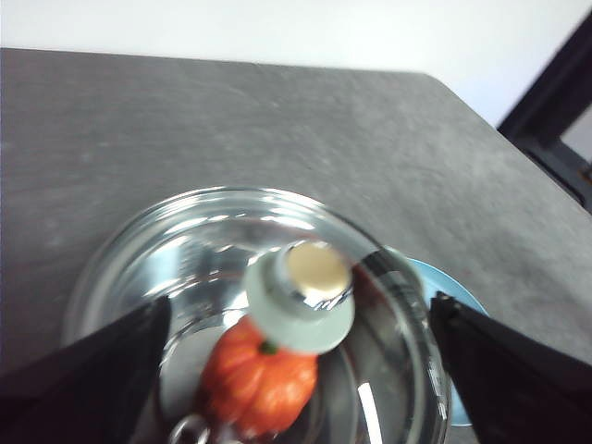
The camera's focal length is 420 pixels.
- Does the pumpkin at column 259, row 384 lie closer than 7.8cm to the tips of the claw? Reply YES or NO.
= NO
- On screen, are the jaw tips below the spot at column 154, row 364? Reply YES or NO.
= NO
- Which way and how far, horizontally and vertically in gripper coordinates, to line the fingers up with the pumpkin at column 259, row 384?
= 2.8cm to the left; 12.0cm down
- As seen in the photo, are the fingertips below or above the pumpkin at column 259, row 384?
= above
